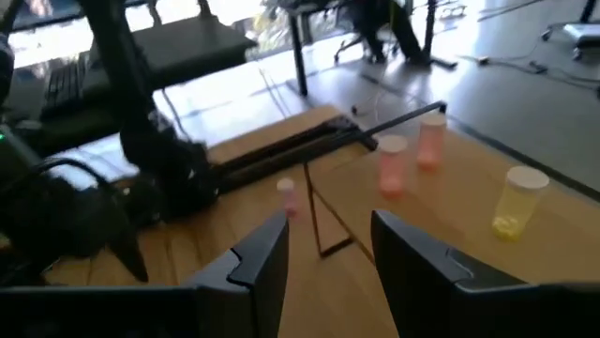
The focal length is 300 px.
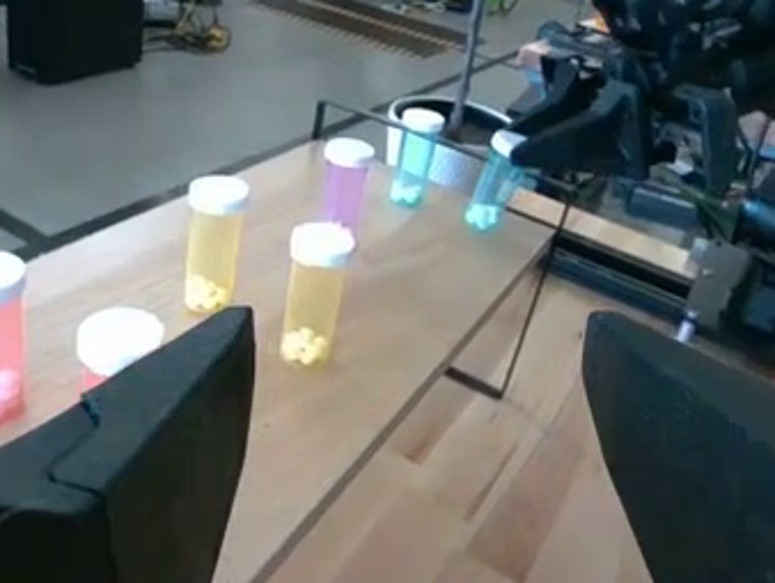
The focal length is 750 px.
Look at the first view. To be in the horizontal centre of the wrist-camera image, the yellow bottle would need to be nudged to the left.
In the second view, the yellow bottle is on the left.
